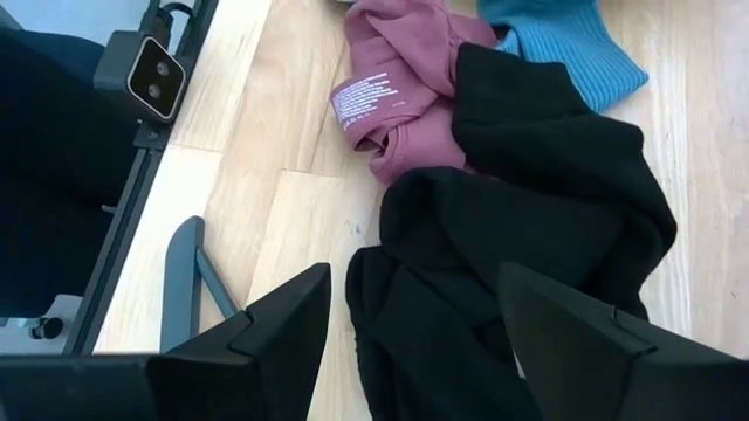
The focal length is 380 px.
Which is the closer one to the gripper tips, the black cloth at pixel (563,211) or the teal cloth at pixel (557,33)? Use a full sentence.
Relative to the fingertips, the closer of the black cloth at pixel (563,211) and the teal cloth at pixel (557,33) is the black cloth.
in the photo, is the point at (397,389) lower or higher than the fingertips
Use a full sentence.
The point at (397,389) is lower in the photo.
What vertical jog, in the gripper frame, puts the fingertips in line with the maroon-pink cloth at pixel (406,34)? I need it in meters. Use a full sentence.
The up/down offset of the maroon-pink cloth at pixel (406,34) from the tool axis, in the end effector's frame, is 0.078 m up.
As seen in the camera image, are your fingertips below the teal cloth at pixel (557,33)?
Yes.
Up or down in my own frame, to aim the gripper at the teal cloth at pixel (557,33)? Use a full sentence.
In the gripper's own frame, pointing straight at the teal cloth at pixel (557,33) requires the gripper to move up.
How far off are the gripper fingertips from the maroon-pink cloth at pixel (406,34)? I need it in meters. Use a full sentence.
Measured at the fingertips, my distance to the maroon-pink cloth at pixel (406,34) is 0.190 m.
